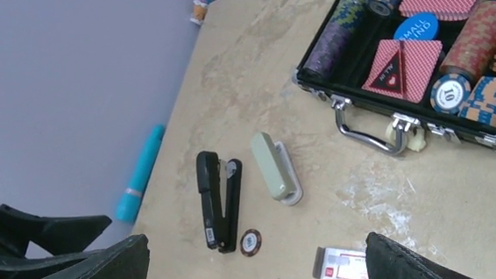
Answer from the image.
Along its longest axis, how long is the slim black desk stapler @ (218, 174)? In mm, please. 142 millimetres
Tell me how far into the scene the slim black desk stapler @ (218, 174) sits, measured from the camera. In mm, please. 578 millimetres
